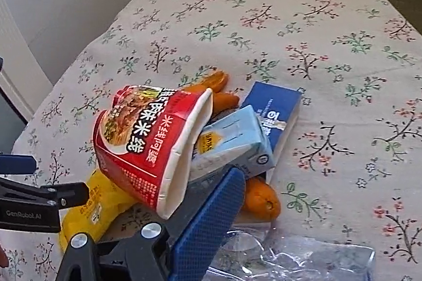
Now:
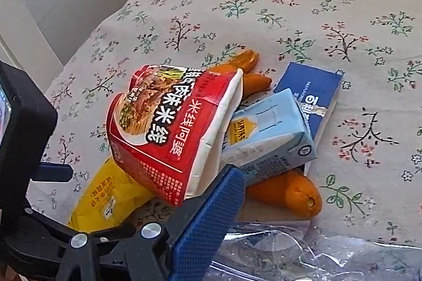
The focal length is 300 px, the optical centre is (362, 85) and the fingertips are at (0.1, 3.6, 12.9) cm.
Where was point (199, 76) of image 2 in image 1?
[172, 95]
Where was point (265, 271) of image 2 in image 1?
[231, 268]
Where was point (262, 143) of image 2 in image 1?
[225, 152]
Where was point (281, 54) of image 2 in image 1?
[248, 74]
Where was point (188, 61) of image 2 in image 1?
[165, 82]
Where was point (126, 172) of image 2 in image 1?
[111, 180]
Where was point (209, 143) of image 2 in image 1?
[178, 152]
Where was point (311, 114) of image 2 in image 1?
[272, 128]
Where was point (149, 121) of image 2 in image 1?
[129, 134]
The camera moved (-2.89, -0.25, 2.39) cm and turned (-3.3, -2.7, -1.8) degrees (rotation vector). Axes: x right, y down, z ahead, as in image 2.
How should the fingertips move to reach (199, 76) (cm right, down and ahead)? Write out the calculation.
Match in image 1: (172, 95)
Lens distortion: too large to triangulate
Depth ≈ 19.4 cm
Right of the camera ≈ -11.9 cm
Down from the camera ≈ -0.7 cm
Offset = (right, down, depth) - fingertips = (-11.9, -0.7, 19.4) - (0.1, 3.6, 12.9) = (-12.0, -4.3, 6.5) cm
Would closing now pinch that exact spot? no
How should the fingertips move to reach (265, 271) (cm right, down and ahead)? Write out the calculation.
Match in image 1: (231, 268)
Lens distortion: too large to triangulate
Depth ≈ 17.2 cm
Right of the camera ≈ -6.8 cm
Down from the camera ≈ 13.0 cm
Offset = (right, down, depth) - fingertips = (-6.8, 13.0, 17.2) - (0.1, 3.6, 12.9) = (-6.9, 9.4, 4.3) cm
Would closing now pinch that exact spot? no
